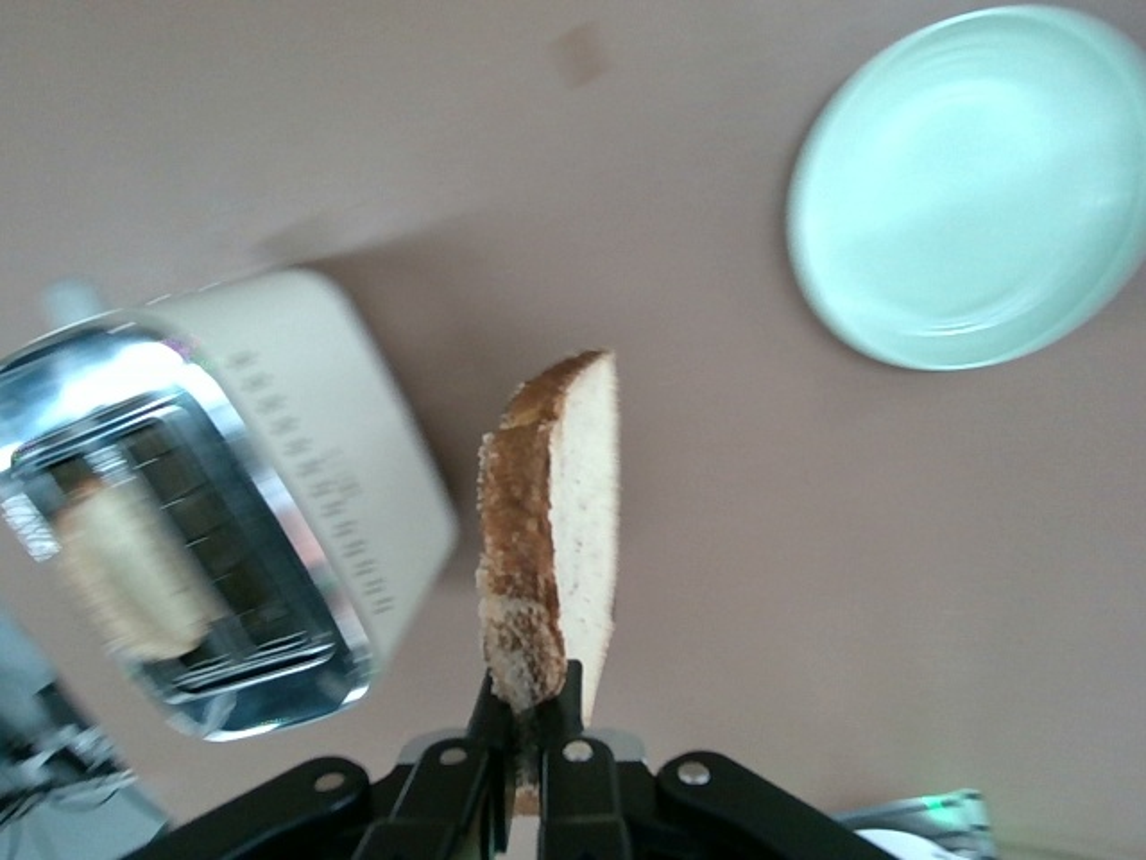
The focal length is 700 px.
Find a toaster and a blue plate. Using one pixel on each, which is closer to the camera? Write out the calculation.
Toaster: pixel (221, 475), depth ≈ 34.5 cm
Blue plate: pixel (969, 197), depth ≈ 41.5 cm
Compare the depths: 34.5 < 41.5
Answer: toaster
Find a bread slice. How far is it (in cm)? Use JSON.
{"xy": [547, 484], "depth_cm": 16.2}
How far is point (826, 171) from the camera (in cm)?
41.4
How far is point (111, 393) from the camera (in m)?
0.332
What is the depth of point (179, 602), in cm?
36.8
